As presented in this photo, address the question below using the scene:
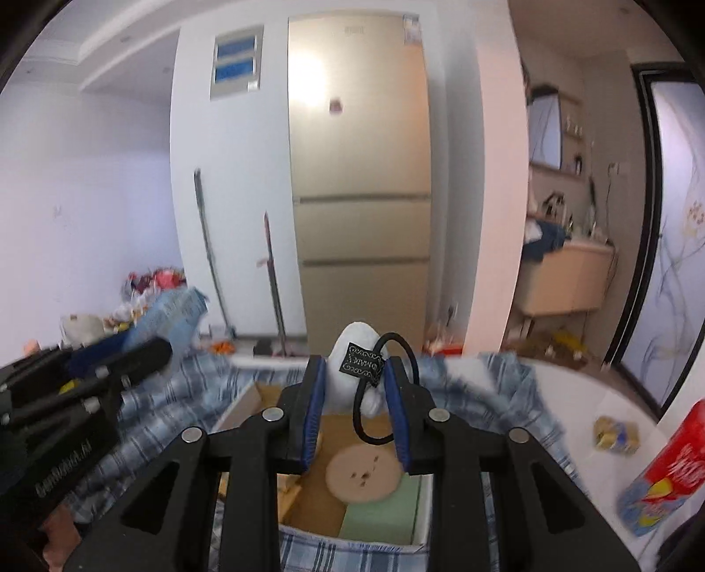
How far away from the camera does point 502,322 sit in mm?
1257

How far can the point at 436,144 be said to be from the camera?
1.326m

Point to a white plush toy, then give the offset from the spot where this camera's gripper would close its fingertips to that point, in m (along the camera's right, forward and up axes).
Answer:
(352, 374), offset (-0.001, -0.016, 0.002)

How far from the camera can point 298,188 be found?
0.940 m

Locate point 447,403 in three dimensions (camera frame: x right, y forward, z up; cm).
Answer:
(13.5, 33.9, -15.3)

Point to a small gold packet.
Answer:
(617, 433)

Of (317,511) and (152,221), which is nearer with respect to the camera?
(317,511)

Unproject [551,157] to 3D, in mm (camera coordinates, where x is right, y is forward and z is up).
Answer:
(1375, 1303, 940)

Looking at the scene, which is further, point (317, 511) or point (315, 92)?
point (315, 92)

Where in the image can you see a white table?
(587, 395)

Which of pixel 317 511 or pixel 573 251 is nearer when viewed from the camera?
pixel 317 511

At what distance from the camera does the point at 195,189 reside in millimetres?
1382

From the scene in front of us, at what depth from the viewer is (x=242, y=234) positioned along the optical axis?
1.515 m

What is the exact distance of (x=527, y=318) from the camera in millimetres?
1643

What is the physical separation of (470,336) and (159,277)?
2.897m

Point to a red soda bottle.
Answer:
(669, 467)

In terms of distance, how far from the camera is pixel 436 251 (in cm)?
158.5

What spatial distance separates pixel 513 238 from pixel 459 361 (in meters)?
0.919

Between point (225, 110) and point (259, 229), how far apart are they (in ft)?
2.595

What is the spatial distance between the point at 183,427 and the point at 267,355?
55.96 inches

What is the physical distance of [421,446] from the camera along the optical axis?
0.069 metres
